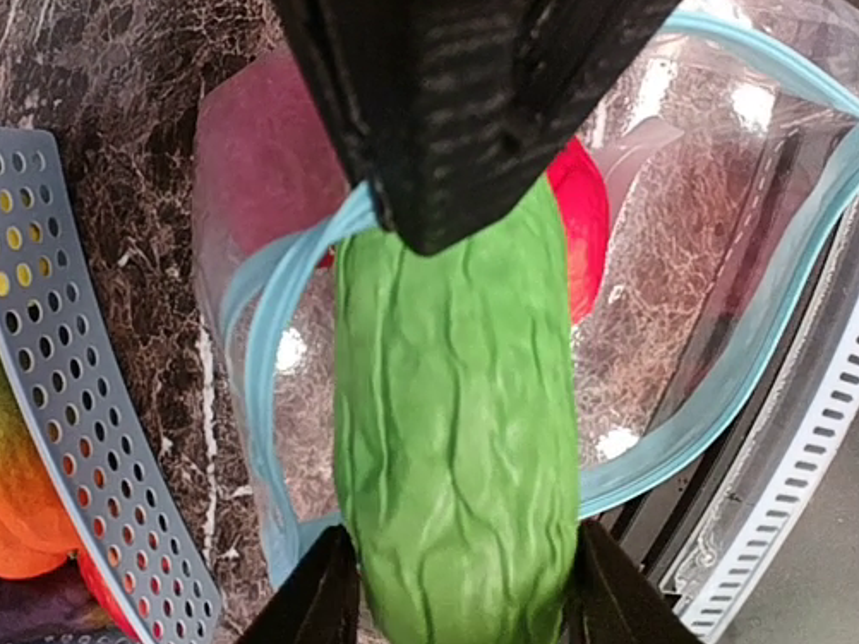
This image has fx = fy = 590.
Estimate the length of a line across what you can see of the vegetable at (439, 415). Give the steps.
Physical size ≈ 3.3 cm
Opposite edges: (337, 419), (575, 411)
Size in the image = √((575 - 337)² + (419 - 411)²) = 238 px
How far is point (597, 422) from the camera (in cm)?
26.1
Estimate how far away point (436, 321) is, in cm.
7.4
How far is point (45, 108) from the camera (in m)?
0.23
